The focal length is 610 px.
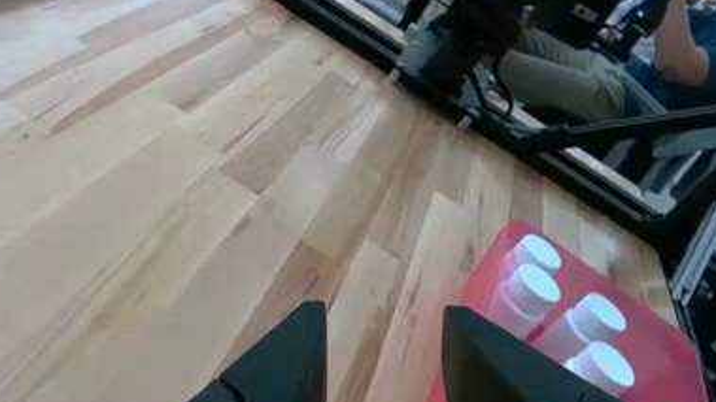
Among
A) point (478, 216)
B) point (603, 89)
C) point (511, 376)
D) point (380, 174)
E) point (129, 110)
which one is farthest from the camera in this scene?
point (603, 89)

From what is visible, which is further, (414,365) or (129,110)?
(129,110)

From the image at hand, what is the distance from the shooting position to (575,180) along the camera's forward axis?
81.3 cm

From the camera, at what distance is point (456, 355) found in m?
0.10

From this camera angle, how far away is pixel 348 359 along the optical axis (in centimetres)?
39.3

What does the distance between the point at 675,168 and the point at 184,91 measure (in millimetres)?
2190

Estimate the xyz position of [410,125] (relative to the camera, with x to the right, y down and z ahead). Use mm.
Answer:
(60, -87, 719)

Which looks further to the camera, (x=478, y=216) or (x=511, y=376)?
(x=478, y=216)

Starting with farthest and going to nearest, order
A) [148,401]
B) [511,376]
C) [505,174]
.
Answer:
[505,174] → [148,401] → [511,376]

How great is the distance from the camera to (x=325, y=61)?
0.73 m

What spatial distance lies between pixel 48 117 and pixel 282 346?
399 millimetres

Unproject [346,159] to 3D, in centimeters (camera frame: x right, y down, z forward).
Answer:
(-1.2, -3.9, 58.4)

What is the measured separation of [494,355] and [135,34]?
0.55 meters

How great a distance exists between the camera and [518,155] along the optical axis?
2.670 feet

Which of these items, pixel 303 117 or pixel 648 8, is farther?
pixel 648 8

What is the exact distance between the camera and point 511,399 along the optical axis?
0.244ft

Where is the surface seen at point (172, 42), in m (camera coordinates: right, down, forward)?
(-0.177, -0.151, 0.585)

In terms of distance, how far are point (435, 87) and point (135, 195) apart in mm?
471

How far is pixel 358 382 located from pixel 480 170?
15.67 inches

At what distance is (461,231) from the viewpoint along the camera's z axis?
1.941 ft

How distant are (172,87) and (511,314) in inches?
13.19

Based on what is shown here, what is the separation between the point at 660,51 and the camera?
2.10 metres

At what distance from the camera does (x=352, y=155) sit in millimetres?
597
